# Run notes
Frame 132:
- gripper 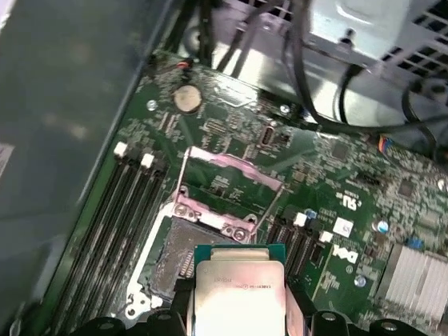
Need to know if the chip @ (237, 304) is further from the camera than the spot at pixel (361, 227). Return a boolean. False
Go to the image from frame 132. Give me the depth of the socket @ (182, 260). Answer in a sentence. It's about 23.0 cm away.
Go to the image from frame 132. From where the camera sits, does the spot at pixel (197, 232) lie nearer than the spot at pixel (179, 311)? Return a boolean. False
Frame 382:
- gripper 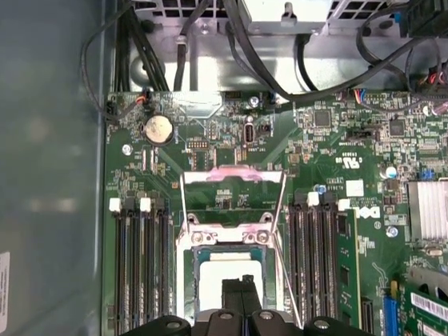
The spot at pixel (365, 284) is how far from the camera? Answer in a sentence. I'd say 23.1 cm.
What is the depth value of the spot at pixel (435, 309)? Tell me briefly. 18.2 cm, roughly.
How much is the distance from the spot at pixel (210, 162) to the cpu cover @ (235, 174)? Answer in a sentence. It's about 2.2 cm.
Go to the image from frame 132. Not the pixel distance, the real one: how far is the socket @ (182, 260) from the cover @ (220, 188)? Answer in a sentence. The distance is about 5.9 cm.
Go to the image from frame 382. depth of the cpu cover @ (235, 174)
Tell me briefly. Maybe 22.7 cm.
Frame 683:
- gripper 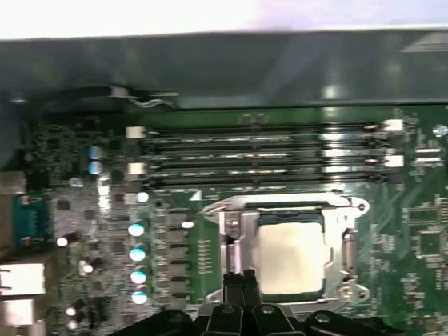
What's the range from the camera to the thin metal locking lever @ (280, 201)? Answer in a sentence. The depth is 19.6 cm.
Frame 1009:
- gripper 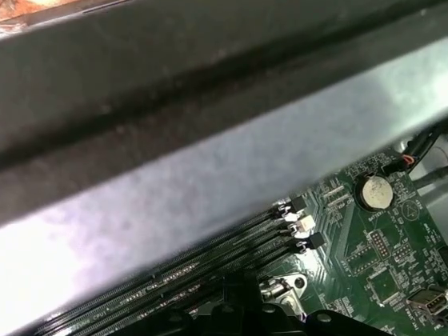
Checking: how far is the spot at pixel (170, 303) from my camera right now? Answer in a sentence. It's about 15.9 cm away.
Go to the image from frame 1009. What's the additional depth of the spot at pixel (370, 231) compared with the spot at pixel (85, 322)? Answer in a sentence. It's 3.8 cm deeper.
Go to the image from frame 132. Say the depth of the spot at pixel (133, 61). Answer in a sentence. Its depth is about 22.0 cm.
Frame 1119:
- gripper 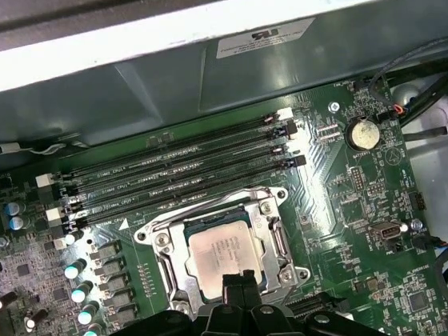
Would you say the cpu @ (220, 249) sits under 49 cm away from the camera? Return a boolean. True
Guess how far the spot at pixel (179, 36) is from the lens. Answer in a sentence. I'd say 5.8 cm.
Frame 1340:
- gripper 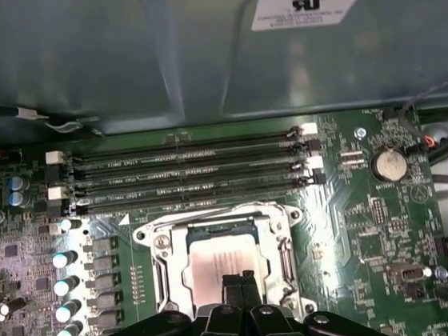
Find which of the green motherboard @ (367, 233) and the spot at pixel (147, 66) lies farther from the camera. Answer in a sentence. The green motherboard @ (367, 233) lies farther out.
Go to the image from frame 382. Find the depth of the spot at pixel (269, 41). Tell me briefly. Roughly 26.0 cm from the viewpoint.
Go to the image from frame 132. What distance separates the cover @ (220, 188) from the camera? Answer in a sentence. I'd estimate 23.8 cm.
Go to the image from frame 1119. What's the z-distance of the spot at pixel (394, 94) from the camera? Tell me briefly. 23.9 cm from the camera.
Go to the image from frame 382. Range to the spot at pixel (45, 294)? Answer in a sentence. It's about 15.3 cm away.
